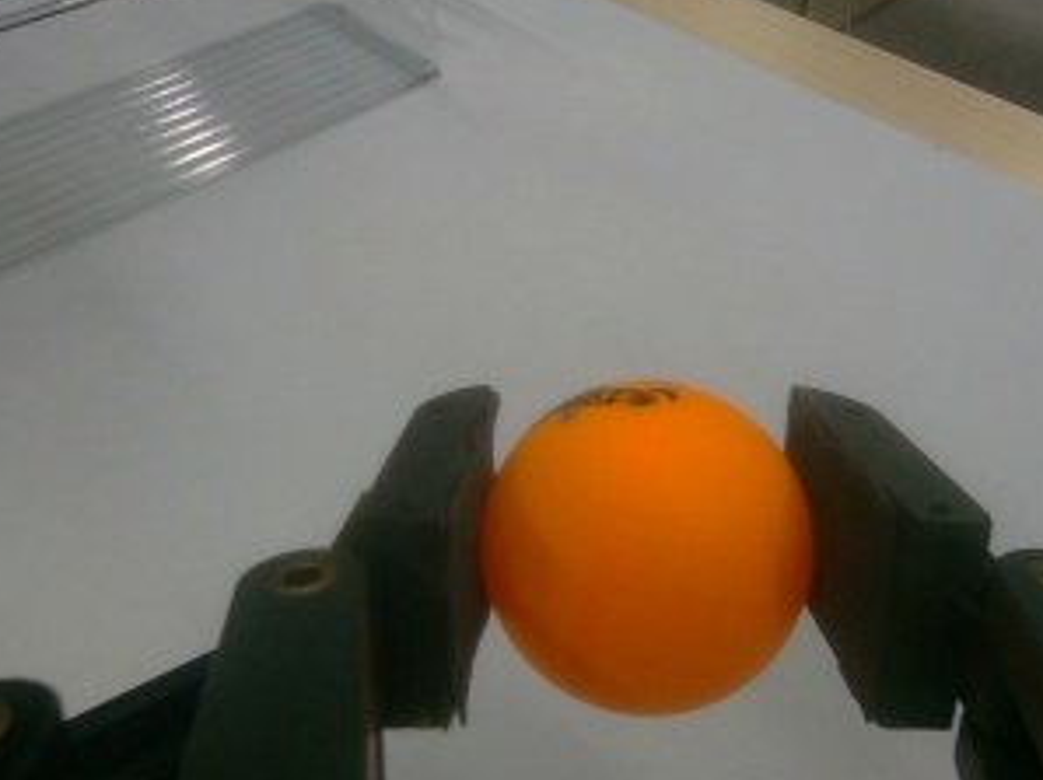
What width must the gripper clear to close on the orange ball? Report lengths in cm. 3.5
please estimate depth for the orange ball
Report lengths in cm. 7.3
